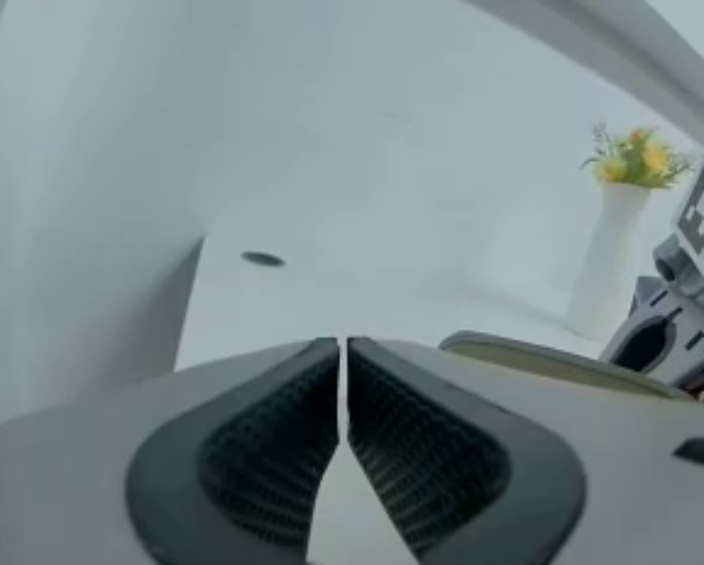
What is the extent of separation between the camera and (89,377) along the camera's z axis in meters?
0.63

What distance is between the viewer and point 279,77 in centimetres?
54.9

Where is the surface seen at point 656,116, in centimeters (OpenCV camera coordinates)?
(100.7, -45.5, 92.5)

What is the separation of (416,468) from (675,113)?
1.53m

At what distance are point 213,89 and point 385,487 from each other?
1.984ft

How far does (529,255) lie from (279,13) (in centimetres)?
77.6

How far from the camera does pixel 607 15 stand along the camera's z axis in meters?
0.70

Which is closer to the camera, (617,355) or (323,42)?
(617,355)

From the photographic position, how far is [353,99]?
60.4cm

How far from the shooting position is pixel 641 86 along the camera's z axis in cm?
86.4

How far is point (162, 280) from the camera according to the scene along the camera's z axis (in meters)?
0.61

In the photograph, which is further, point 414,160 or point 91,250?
point 414,160

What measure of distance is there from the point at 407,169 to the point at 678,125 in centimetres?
113.2

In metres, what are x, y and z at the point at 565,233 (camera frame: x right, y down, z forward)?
(0.555, -0.098, 0.896)

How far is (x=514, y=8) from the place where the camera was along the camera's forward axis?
64.2cm

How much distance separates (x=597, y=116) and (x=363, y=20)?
71.0 centimetres

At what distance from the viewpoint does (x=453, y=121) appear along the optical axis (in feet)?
2.24

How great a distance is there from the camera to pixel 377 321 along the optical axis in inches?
18.03

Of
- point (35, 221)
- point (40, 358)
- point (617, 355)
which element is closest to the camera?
point (617, 355)

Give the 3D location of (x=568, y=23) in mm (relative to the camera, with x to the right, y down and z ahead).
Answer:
(576, -613, 704)

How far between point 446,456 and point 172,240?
0.61 m

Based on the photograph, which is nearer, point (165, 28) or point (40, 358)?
point (165, 28)

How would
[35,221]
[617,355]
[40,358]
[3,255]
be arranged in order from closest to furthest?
[617,355], [3,255], [35,221], [40,358]
